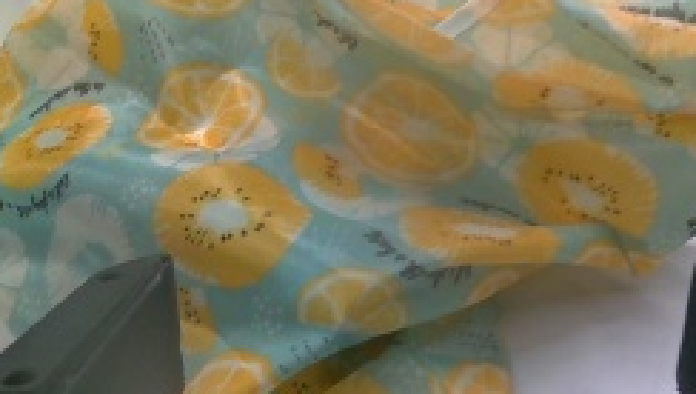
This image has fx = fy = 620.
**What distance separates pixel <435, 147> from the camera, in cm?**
21.2 centimeters

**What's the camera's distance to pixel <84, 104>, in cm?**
24.5 centimeters

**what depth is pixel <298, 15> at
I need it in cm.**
22.5 centimeters

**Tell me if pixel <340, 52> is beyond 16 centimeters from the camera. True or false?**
true

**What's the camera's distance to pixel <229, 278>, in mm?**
191 millimeters

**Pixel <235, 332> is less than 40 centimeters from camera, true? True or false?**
true

